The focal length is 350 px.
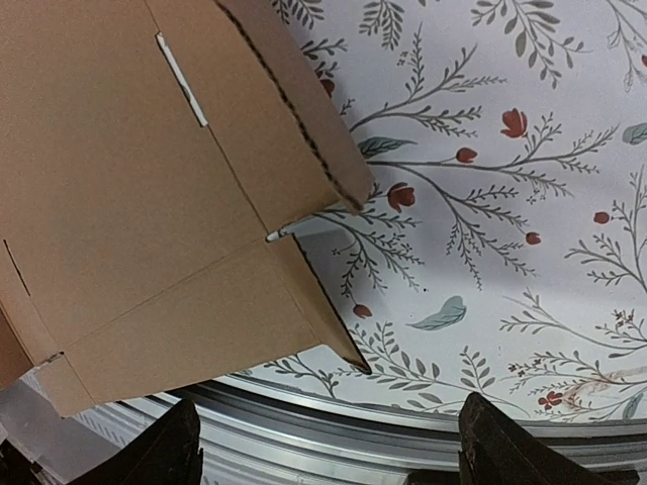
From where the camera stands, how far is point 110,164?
164mm

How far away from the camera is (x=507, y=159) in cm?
12.4

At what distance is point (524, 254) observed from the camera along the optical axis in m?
0.134

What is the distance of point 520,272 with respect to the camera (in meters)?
0.137

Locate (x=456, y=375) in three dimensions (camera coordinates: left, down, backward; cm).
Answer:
(-6.7, 6.9, -15.9)

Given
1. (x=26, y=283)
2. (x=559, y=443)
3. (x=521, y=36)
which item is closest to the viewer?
(x=521, y=36)

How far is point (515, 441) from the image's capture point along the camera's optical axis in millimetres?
62

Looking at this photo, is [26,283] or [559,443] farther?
[26,283]

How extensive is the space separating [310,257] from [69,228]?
165 mm

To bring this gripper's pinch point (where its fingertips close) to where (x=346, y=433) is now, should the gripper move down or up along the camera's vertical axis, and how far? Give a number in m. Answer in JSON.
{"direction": "down", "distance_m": 0.069}

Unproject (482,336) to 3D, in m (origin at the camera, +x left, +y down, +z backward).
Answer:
(-0.076, 0.046, -0.150)

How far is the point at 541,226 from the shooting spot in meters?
0.128

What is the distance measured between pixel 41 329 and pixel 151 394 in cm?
12.9

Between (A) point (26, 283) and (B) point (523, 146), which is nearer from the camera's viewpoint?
(B) point (523, 146)

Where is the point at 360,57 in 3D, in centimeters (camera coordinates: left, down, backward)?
(-1.4, -7.4, -12.6)

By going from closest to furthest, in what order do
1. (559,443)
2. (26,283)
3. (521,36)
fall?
(521,36)
(559,443)
(26,283)

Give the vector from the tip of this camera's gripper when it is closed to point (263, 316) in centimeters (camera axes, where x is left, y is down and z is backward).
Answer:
(3.2, -1.4, -7.7)

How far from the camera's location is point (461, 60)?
117 millimetres

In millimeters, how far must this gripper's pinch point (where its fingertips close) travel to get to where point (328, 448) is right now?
131

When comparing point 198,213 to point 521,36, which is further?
point 198,213

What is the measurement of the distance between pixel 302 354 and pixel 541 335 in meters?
0.123

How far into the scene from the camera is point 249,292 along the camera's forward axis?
0.551ft

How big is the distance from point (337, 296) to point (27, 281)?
0.265 meters

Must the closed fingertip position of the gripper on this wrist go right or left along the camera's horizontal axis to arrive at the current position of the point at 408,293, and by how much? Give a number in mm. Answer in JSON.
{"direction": "right", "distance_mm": 37}

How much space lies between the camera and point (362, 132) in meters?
0.135

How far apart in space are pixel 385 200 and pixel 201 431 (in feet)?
0.706
